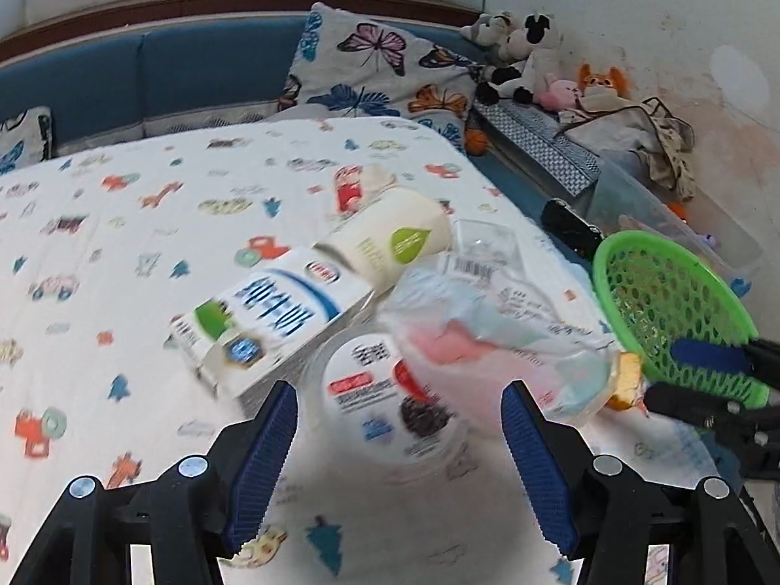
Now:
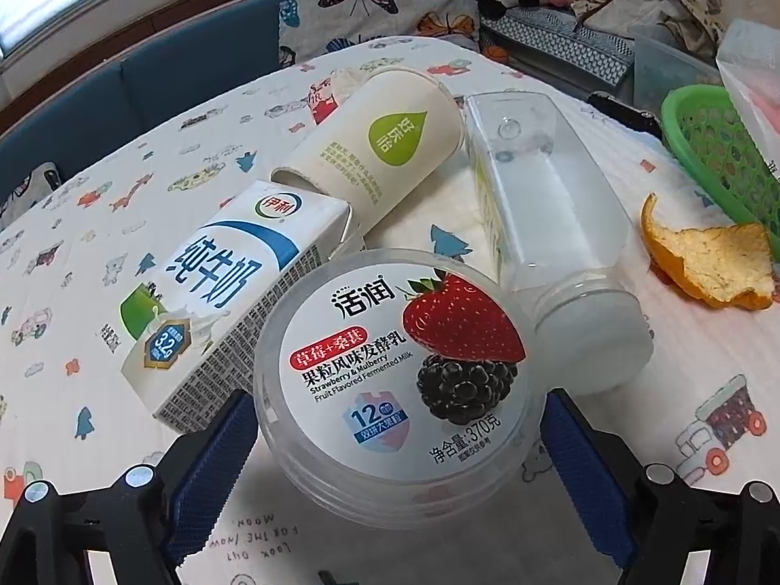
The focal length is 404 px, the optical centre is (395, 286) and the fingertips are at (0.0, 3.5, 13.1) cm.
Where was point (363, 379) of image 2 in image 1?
[370, 404]
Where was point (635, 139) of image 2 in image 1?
[567, 272]
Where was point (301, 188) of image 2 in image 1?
[339, 264]
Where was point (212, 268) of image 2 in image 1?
[274, 305]
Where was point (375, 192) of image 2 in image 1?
[386, 277]
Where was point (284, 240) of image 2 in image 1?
[329, 301]
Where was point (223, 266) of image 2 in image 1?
[283, 306]
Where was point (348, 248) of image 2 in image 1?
[363, 314]
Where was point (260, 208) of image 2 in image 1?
[309, 270]
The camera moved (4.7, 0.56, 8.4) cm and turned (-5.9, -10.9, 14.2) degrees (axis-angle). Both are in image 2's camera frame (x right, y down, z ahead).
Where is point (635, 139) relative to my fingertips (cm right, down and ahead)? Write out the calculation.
In image 1: (567, 272)
Lens distortion: too large to triangulate
Depth ≈ 23.0 cm
Right of the camera ≈ 16.5 cm
Down from the camera ≈ -10.1 cm
From the fingertips = (right, down, depth) − fingertips = (16.5, -10.1, 23.0) − (0.0, 3.5, 13.1) = (16.5, -13.6, 9.9) cm
If I closed now, would that point be between the fingertips? no
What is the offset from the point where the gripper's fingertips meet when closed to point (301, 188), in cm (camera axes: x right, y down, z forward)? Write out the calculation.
In image 1: (339, 264)
Lens distortion: small
With the camera's turn undone = (339, 264) rotated by (5.9, 10.9, -14.2) degrees = (407, 228)
Disparity in x = 407 − 301 = 106 px
Pixels from centre = 407 − 395 = 12 px
Depth = (focal length × move right − pixels from centre × move ahead) / disparity = (404 × 4.7 − 12 × 8.4) / 106 = (1898.8 − 100.8) / 106 = 1798 / 106 = 17.0 cm
Right of the camera ≈ -4.1 cm
Down from the camera ≈ -4.3 cm
From the fingertips = (right, down, depth) − fingertips = (-4.1, -4.3, 17.0) − (0.0, 3.5, 13.1) = (-4.1, -7.8, 3.9) cm
If I closed now, would that point be between the fingertips? no
